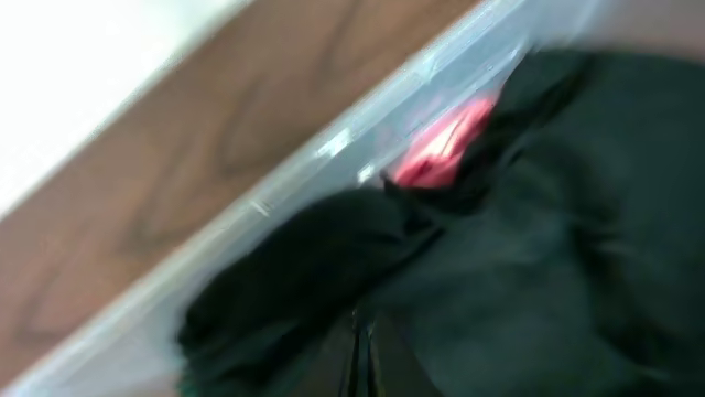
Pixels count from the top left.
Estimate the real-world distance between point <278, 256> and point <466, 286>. 0.081 meters
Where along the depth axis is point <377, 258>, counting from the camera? 0.151 meters
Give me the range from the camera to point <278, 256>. 0.153 meters
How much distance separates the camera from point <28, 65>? 0.236 meters
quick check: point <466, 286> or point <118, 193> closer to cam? Point <466, 286>
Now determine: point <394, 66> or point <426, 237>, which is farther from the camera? Point <394, 66>
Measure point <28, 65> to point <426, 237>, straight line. 0.282 meters
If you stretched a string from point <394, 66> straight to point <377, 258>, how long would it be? 0.184 meters
